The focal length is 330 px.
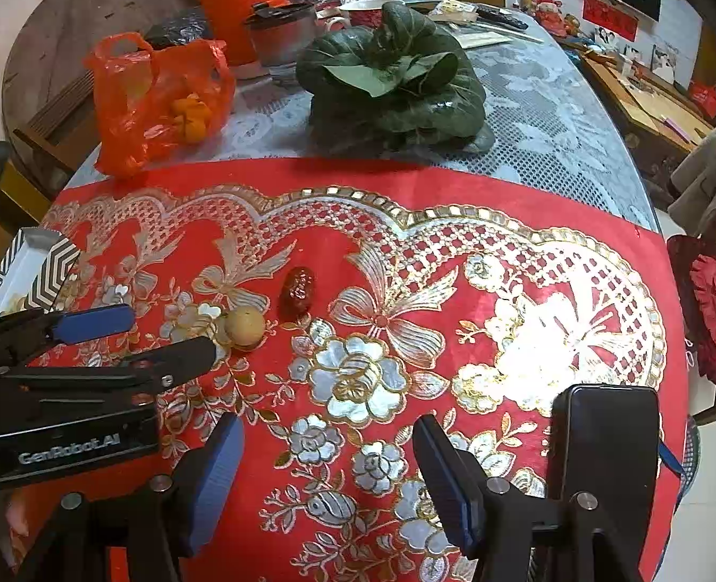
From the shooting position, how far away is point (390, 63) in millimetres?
219

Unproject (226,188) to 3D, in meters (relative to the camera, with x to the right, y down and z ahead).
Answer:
(-0.113, -0.093, 0.260)

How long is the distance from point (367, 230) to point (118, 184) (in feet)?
1.105

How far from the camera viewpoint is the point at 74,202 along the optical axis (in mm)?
336

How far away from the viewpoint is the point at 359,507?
13.4 centimetres

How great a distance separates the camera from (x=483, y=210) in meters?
0.212

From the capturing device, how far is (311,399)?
164 millimetres

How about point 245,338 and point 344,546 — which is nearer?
point 344,546

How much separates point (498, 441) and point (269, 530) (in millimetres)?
128

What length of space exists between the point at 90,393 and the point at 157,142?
0.323 m

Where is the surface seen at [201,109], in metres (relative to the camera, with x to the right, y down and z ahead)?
(-0.173, -0.219, 0.308)

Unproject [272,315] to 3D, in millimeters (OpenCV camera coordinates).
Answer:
(-51, 14, 192)

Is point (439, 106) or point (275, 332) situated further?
point (439, 106)

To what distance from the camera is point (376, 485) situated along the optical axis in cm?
13.9

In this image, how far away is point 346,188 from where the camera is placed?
23.7 cm

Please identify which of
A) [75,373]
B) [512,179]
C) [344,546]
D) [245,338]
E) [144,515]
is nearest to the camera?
[144,515]

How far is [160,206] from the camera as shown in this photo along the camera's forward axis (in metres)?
0.269

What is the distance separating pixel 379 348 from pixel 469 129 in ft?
0.616

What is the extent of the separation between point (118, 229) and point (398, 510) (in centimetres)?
34.8

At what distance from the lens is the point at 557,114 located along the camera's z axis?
0.278m

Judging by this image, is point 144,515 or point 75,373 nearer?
point 144,515

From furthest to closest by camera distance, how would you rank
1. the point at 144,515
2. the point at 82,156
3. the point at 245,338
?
1. the point at 82,156
2. the point at 245,338
3. the point at 144,515

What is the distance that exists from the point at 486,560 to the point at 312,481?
0.117 meters
